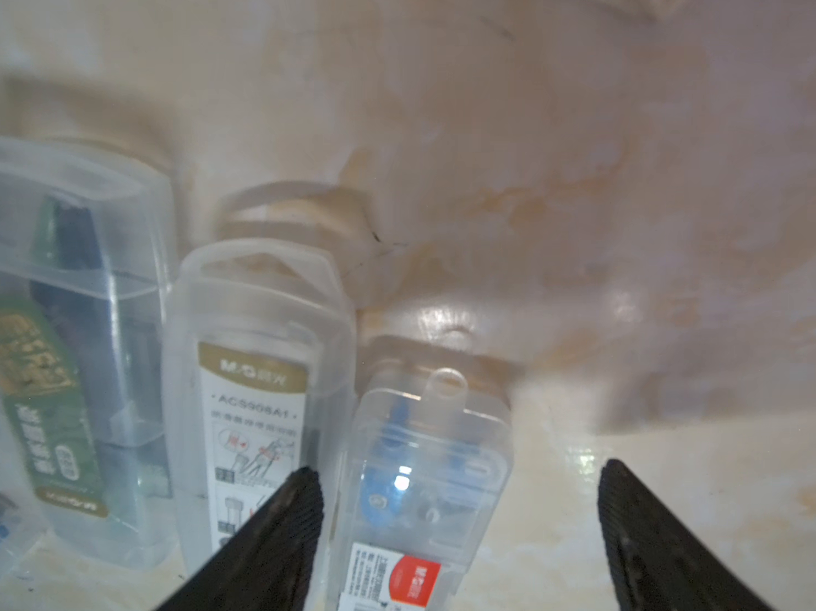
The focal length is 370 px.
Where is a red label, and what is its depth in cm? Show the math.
Pixel: (415, 573)
Edges: (391, 575), (433, 586)
Size in the image = √((433 − 391)² + (586 − 575)²) = 43 px
Real size ≈ 1.3 cm
Distance = focal length × real size / size in the image = 370 × 1.3 / 43 = 11.2 cm
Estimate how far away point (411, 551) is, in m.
0.105
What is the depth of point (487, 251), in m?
0.085
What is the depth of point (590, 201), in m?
0.078
